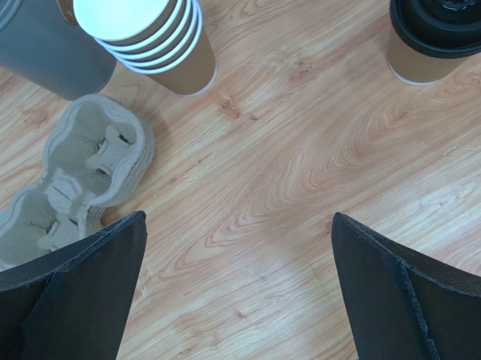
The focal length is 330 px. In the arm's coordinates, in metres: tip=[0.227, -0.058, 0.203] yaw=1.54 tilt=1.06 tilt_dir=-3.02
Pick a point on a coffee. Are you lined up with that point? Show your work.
Coffee: pixel (454, 29)
Where the gripper would land, going straight down: (288, 229)
Offset right in the image ≈ 0.129 m
Offset up in the image ≈ 0.137 m
Image right, in the arm's axes = (cos(yaw), sin(yaw)) = (cos(1.54), sin(1.54)) = (0.031, 1.000)
Image up, in the arm's axes = (-sin(yaw), cos(yaw)) = (-1.000, 0.031)
Move = offset right × image right + offset up × image up = 0.129 × (0.031, 1.000) + 0.137 × (-1.000, 0.031) = (-0.133, 0.133) m
Goal = tip + move = (0.227, -0.058) + (-0.133, 0.133) = (0.094, 0.075) m
Distance to move = √((-0.133)² + 0.133²) = 0.188 m
Lined up (within 0.02 m)? 0.188 ≥ 0.02, so no
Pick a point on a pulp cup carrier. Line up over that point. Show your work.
Pulp cup carrier: pixel (74, 181)
Where the gripper would land, going straight down: (288, 229)
Offset right in the image ≈ -0.207 m
Offset up in the image ≈ 0.046 m
Image right, in the arm's axes = (cos(yaw), sin(yaw)) = (cos(1.54), sin(1.54)) = (0.031, 1.000)
Image up, in the arm's axes = (-sin(yaw), cos(yaw)) = (-1.000, 0.031)
Move = offset right × image right + offset up × image up = -0.207 × (0.031, 1.000) + 0.046 × (-1.000, 0.031) = (-0.052, -0.206) m
Goal = tip + move = (0.227, -0.058) + (-0.052, -0.206) = (0.175, -0.264) m
Distance to move = √((-0.052)² + (-0.206)²) = 0.212 m
Lined up before the move (within 0.02 m)? 0.212 ≥ 0.02, so no
